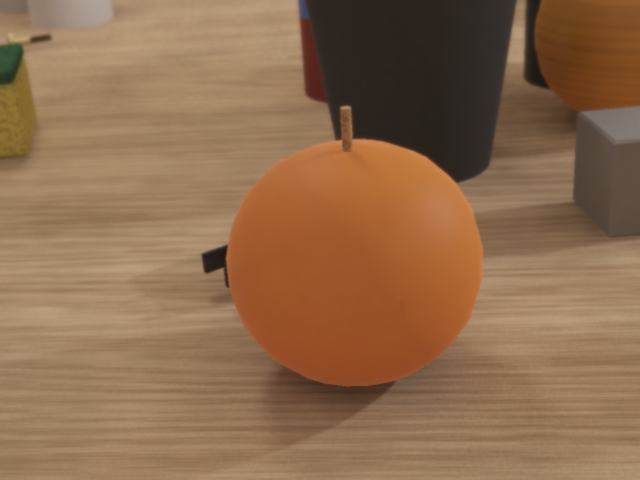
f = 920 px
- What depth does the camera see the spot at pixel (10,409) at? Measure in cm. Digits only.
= 22.7
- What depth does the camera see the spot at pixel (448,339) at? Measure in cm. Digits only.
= 21.1
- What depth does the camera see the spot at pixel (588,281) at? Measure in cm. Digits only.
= 26.7
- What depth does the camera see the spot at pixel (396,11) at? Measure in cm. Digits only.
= 30.6
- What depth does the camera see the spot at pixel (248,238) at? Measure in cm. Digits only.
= 20.7
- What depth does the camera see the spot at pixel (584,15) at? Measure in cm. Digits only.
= 35.8
